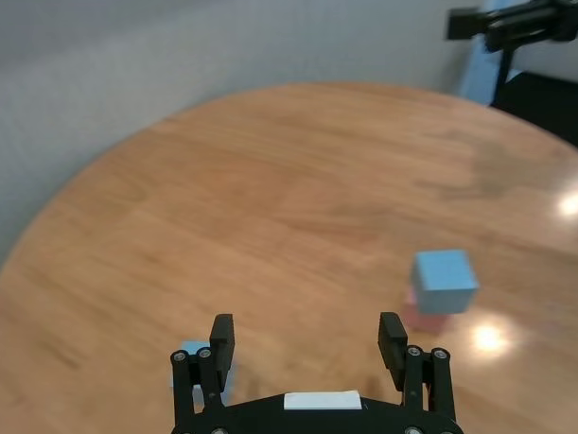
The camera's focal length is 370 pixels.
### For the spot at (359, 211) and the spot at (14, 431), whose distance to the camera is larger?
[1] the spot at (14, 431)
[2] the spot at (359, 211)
2

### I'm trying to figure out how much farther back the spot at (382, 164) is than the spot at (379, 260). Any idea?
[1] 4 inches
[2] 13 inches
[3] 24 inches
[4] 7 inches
1

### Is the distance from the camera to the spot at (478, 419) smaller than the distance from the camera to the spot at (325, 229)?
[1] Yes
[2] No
1

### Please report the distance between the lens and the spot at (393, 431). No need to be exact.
4 inches

